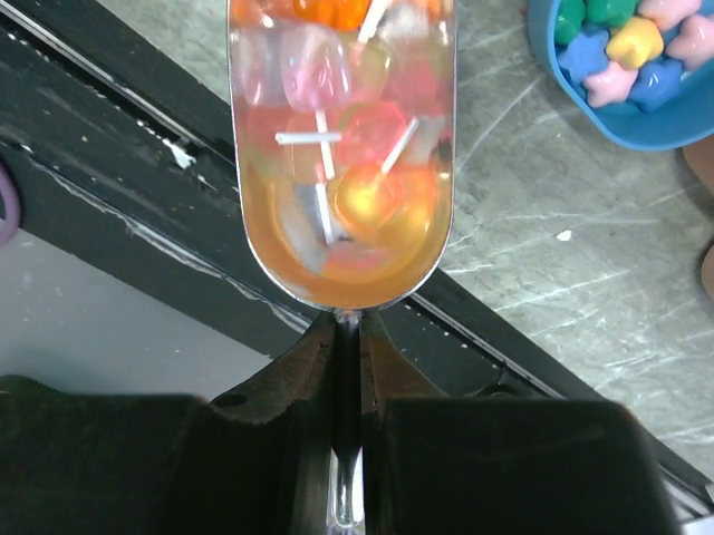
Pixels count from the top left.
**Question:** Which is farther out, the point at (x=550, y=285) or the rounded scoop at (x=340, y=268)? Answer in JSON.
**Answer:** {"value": "point at (x=550, y=285)"}

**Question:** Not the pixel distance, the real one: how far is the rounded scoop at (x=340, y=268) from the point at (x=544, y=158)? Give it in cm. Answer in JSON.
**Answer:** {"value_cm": 17.4}

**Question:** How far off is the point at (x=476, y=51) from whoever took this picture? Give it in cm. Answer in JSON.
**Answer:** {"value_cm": 21.1}

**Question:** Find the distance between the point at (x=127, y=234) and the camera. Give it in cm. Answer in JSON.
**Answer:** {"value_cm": 27.8}

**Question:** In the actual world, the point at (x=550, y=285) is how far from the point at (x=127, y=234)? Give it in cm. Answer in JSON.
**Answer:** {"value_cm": 28.3}

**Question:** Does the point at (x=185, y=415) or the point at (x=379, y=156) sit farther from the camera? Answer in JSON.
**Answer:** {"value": "point at (x=379, y=156)"}

